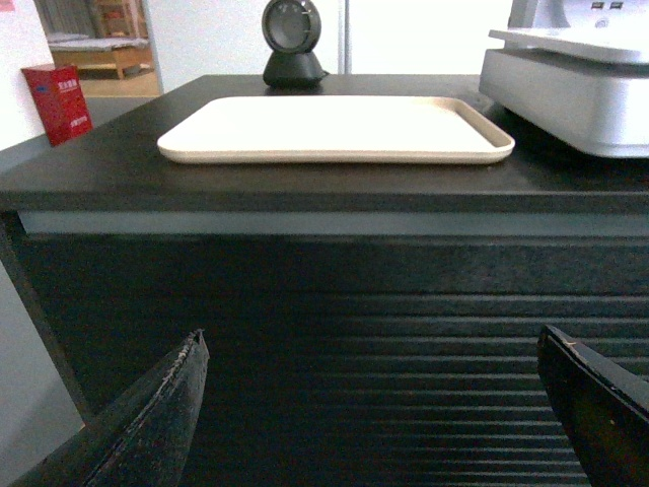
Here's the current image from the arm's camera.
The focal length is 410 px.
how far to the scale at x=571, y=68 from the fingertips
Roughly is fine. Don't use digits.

thirty-three centimetres

